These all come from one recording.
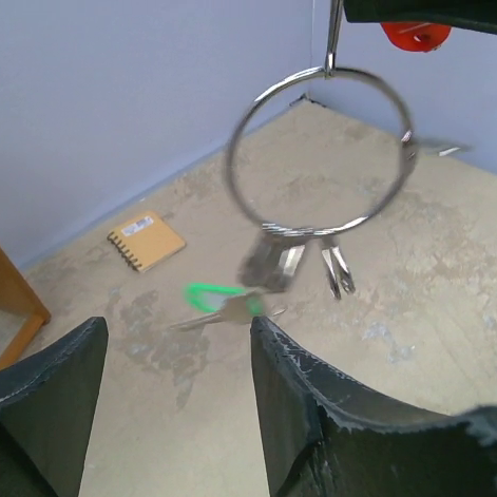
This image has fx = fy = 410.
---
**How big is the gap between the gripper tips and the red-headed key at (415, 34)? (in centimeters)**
13.7 cm

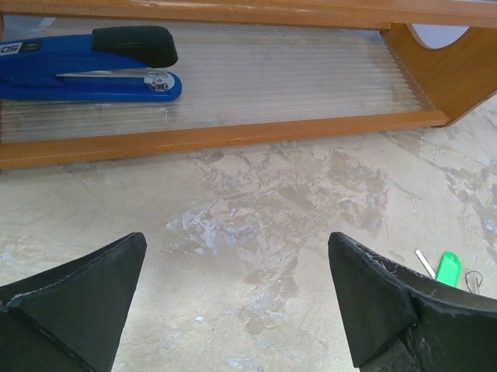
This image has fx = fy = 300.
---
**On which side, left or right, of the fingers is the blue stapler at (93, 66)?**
left

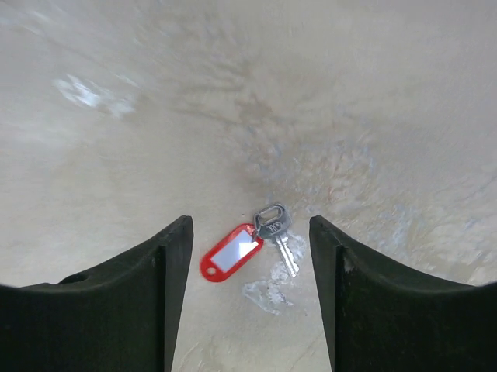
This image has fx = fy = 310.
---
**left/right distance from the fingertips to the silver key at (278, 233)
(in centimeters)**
right by 1.8 cm

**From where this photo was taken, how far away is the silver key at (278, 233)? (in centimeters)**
20.4 cm

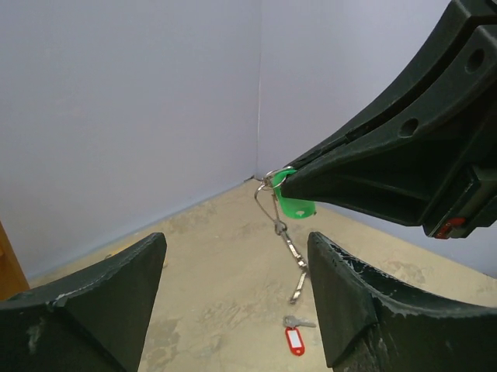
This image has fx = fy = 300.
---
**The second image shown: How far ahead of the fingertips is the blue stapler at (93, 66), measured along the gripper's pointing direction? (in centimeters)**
16.6 cm

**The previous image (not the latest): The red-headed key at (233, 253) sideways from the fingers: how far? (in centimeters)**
left by 1.2 cm

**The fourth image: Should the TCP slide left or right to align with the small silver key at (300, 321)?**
right

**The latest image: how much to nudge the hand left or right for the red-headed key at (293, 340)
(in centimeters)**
right by 7.2 cm

